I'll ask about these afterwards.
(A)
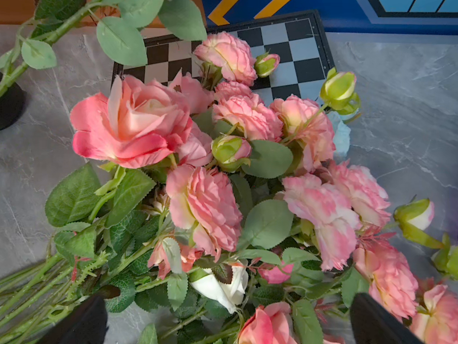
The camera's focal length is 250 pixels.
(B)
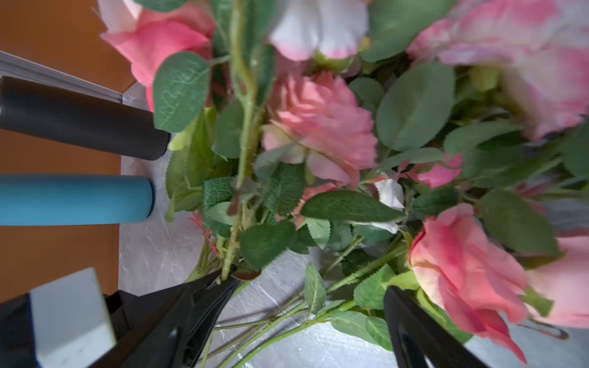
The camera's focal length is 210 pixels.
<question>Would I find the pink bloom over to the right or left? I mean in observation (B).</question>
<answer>right</answer>
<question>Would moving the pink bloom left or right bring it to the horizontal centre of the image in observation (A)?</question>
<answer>left</answer>
